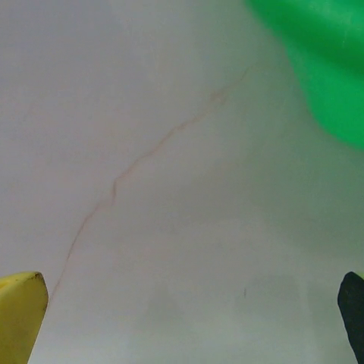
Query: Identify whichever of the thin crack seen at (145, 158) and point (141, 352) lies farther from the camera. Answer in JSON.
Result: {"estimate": "thin crack seen at (145, 158)"}
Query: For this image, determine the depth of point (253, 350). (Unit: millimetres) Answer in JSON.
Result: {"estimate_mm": 122}
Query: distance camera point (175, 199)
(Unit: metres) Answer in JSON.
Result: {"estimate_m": 0.155}
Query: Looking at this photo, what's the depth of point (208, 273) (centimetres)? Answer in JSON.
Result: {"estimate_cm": 13.8}
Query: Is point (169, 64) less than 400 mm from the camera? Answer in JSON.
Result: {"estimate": true}
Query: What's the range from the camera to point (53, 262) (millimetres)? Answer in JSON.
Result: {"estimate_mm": 159}
